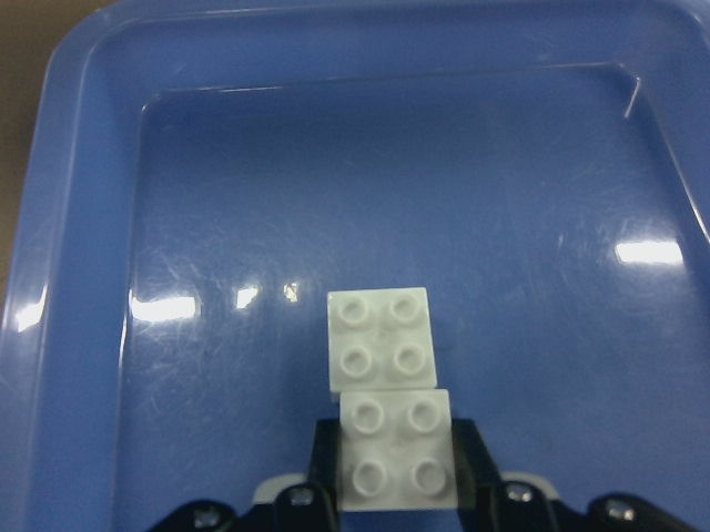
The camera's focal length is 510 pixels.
**how wide would u say the free block at (381,339) is**
I'd say 3 cm.

**Give the depth of the held block at (394,449) relative to the camera.**
That's 14 cm.

